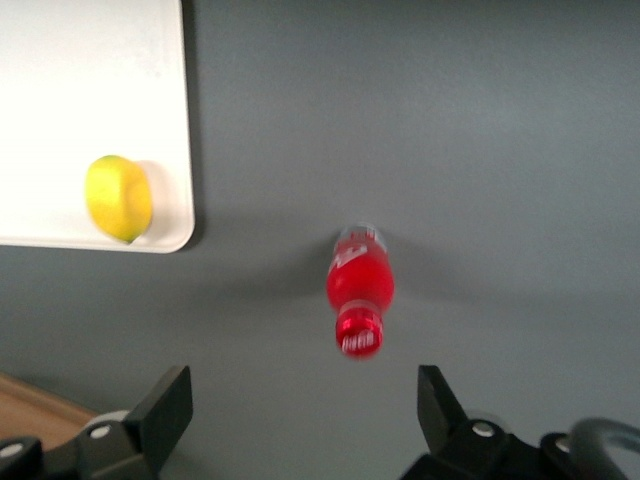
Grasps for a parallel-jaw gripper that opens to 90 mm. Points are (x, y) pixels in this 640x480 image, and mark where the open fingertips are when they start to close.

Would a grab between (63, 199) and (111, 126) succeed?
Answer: No

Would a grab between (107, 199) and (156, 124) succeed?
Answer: No

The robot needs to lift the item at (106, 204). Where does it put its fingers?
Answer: [[83, 206], [165, 207]]

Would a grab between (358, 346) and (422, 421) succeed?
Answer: No

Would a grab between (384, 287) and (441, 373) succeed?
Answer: No

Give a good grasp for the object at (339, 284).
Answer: [[311, 321], [395, 286]]

